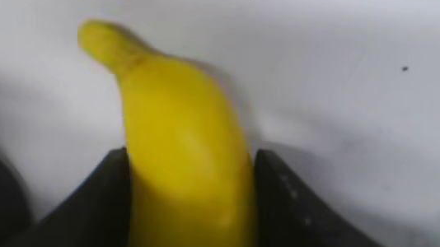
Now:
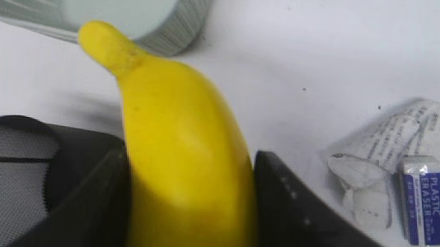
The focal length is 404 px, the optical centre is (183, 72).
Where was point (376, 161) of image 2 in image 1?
out of view
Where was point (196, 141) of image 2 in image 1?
moved
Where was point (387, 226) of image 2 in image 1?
out of view
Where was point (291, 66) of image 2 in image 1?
[390, 9]
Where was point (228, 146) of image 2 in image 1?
moved
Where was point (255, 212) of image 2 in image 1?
on the gripper
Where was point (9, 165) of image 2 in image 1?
out of view
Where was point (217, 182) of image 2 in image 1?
moved
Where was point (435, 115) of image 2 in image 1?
out of view
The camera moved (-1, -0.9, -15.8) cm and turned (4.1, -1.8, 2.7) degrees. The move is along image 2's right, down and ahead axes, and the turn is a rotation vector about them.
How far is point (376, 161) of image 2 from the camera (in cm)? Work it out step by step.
In image 1: out of view, so can't triangulate
Estimated depth ~ 25.4 cm
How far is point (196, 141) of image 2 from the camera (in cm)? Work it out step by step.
In image 1: it moved, so can't triangulate
Estimated depth ~ 10.5 cm
